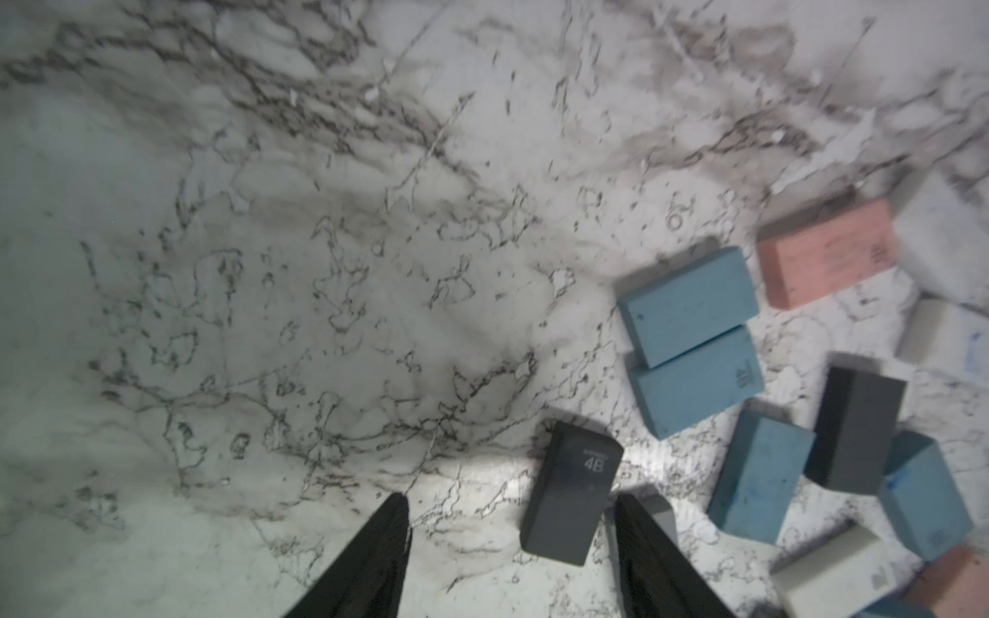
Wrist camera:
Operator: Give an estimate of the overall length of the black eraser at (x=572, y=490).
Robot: 46 millimetres
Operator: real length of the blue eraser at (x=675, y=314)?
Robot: 46 millimetres
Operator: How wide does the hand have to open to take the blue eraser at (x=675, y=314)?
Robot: 26 millimetres
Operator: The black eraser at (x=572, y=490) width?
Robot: 27 millimetres
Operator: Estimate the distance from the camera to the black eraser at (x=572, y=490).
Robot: 123 millimetres
